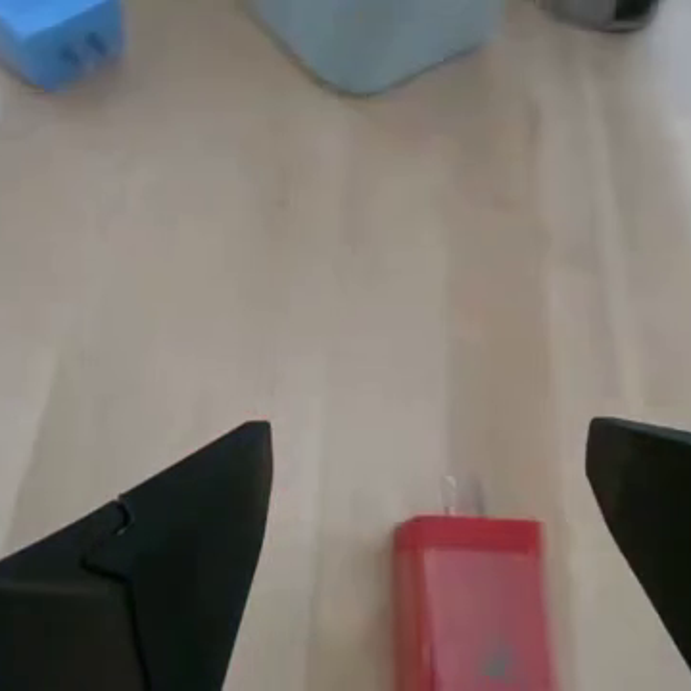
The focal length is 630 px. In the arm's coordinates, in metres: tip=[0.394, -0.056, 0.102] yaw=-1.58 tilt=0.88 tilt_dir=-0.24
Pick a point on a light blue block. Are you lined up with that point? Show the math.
Light blue block: pixel (50, 37)
Going straight down, the gripper lands at: (316, 558)
Gap right in the picture ≈ -0.119 m
Gap up in the picture ≈ 0.182 m
Picture right, in the arm's axes = (cos(yaw), sin(yaw)) = (cos(-1.58), sin(-1.58)) = (-0.009, -1.000)
Picture up, in the arm's axes = (-sin(yaw), cos(yaw)) = (1.000, -0.009)
Move = gap right * picture right + gap up * picture up = -0.119 * (-0.009, -1.000) + 0.182 * (1.000, -0.009) = (0.183, 0.117) m
New position = tip + move = (0.394, -0.056) + (0.183, 0.117) = (0.577, 0.061) m
Length of the move = sqrt(0.183^2 + 0.117^2) = 0.217 m
Lined up (within 0.02 m)? 0.217 >= 0.02, so no
